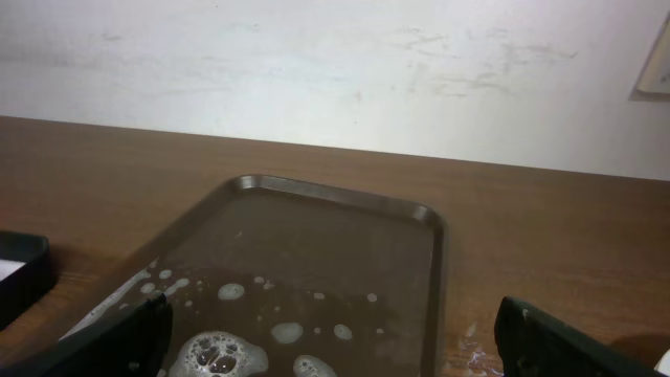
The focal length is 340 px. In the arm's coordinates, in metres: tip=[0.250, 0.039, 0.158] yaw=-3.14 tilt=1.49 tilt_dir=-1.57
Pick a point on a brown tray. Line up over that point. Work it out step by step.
Brown tray: at (338, 242)
Spot straight below the gripper: below the picture
Gap right in the picture ≈ 0.010 m
Gap up in the picture ≈ 0.245 m
Picture right, in the arm's axes = (cos(yaw), sin(yaw)) = (cos(-3.14), sin(-3.14)) = (-1.000, -0.002)
Picture up, in the arm's axes = (-sin(yaw), cos(yaw)) = (0.002, -1.000)
Move = gap right × picture right + gap up × picture up = 0.010 × (-1.000, -0.002) + 0.245 × (0.002, -1.000) = (-0.010, -0.245) m
Goal = tip + move = (0.250, 0.039) + (-0.010, -0.245) = (0.240, -0.206) m
Distance to move = √((-0.010)² + (-0.245)²) = 0.245 m
Lined up to begin with (within 0.02 m)? 0.245 ≥ 0.02, so no
